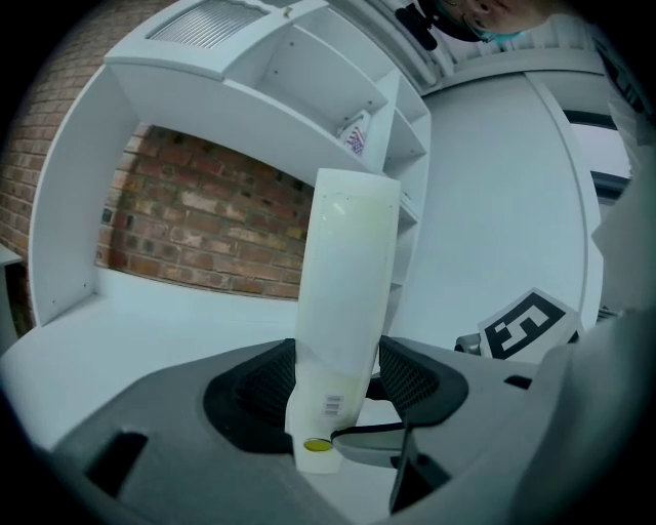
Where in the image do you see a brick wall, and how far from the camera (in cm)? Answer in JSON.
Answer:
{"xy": [205, 232], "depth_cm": 39.9}

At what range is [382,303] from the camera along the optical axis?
88 millimetres

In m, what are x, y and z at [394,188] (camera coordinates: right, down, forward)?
(0.039, -0.046, 0.088)

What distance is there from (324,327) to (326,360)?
2.2 cm

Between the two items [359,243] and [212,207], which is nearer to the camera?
[359,243]

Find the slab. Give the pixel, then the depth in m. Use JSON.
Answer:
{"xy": [344, 288], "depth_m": 0.087}

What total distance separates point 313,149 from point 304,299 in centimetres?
36.3

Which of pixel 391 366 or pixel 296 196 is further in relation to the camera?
pixel 296 196

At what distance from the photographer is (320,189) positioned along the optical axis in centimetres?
8.7

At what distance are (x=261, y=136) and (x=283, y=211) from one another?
270mm

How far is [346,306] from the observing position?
87mm

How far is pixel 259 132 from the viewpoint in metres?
0.28

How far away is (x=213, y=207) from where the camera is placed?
401mm

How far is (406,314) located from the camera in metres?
0.62

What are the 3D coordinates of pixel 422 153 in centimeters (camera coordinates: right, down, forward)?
(39.1, -47.0, 53.2)

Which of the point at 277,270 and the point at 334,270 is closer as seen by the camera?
the point at 334,270

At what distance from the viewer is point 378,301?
0.09 metres

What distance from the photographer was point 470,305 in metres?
0.53

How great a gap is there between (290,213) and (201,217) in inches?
11.85
